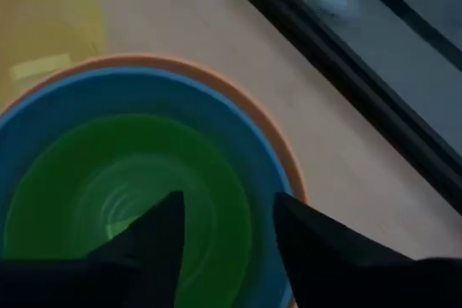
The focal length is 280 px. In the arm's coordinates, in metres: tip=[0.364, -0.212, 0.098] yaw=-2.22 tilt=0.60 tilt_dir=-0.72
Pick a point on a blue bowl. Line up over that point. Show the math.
Blue bowl: at (0, 154)
Going straight down, the gripper lands at: (209, 210)
Offset right in the picture: about -0.100 m
Offset up in the picture: about 0.022 m
Picture right, in the arm's axes = (cos(yaw), sin(yaw)) = (cos(-2.22), sin(-2.22)) = (-0.605, -0.797)
Picture up, in the arm's axes = (-sin(yaw), cos(yaw)) = (0.797, -0.605)
Move = offset right * picture right + offset up * picture up = -0.100 * (-0.605, -0.797) + 0.022 * (0.797, -0.605) = (0.078, 0.066) m
Goal = tip + move = (0.364, -0.212) + (0.078, 0.066) = (0.442, -0.146) m
Length of the move = sqrt(0.078^2 + 0.066^2) = 0.102 m
Lined up before the move (within 0.02 m)? 0.102 >= 0.02, so no
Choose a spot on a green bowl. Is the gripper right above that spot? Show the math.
Green bowl: at (128, 193)
Going straight down, the gripper lands at: (209, 210)
Offset right in the picture: about -0.053 m
Offset up in the picture: about 0.011 m
Picture right, in the arm's axes = (cos(yaw), sin(yaw)) = (cos(-2.22), sin(-2.22)) = (-0.605, -0.797)
Picture up, in the arm's axes = (-sin(yaw), cos(yaw)) = (0.797, -0.605)
Move = offset right * picture right + offset up * picture up = -0.053 * (-0.605, -0.797) + 0.011 * (0.797, -0.605) = (0.041, 0.036) m
Goal = tip + move = (0.364, -0.212) + (0.041, 0.036) = (0.405, -0.176) m
Length of the move = sqrt(0.041^2 + 0.036^2) = 0.055 m
Lined up (within 0.02 m)? 0.055 >= 0.02, so no
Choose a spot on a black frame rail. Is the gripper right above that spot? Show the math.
Black frame rail: at (368, 94)
Going straight down, the gripper lands at: (209, 210)
Offset right in the picture: about 0.124 m
Offset up in the picture: about 0.089 m
Picture right, in the arm's axes = (cos(yaw), sin(yaw)) = (cos(-2.22), sin(-2.22)) = (-0.605, -0.797)
Picture up, in the arm's axes = (-sin(yaw), cos(yaw)) = (0.797, -0.605)
Move = offset right * picture right + offset up * picture up = 0.124 * (-0.605, -0.797) + 0.089 * (0.797, -0.605) = (-0.004, -0.153) m
Goal = tip + move = (0.364, -0.212) + (-0.004, -0.153) = (0.360, -0.365) m
Length of the move = sqrt((-0.004)^2 + (-0.153)^2) = 0.153 m
Lined up (within 0.02 m)? 0.153 >= 0.02, so no
